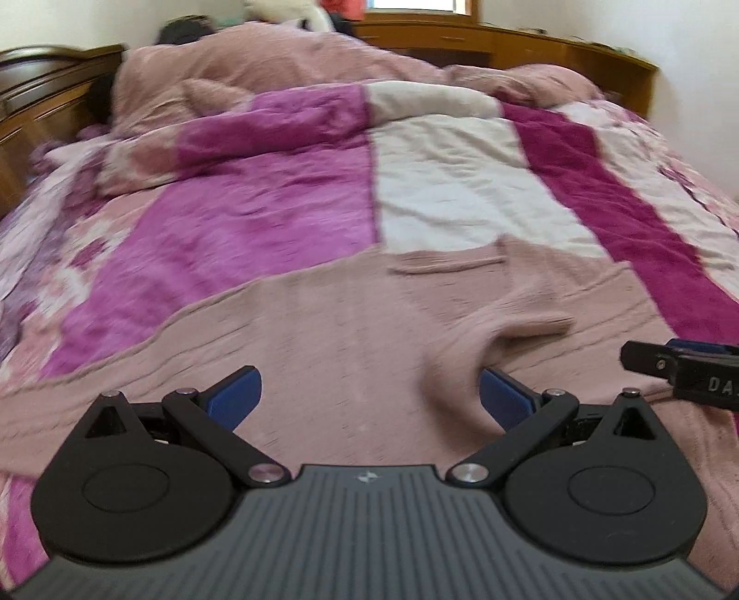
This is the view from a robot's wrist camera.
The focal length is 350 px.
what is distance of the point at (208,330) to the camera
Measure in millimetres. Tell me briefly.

The distance between the lens and the point at (208,330) is 296 mm.

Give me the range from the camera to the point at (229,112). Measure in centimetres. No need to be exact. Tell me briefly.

The point at (229,112) is at a depth of 57 cm.

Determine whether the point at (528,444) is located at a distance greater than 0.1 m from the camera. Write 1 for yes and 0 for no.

0

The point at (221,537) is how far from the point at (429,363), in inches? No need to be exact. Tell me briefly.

The distance separating the point at (429,363) and the point at (221,537) is roughly 9 in.

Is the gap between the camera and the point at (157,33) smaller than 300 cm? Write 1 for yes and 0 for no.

1

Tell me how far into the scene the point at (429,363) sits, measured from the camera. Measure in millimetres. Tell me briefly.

In this image, the depth of the point at (429,363) is roughly 253 mm.

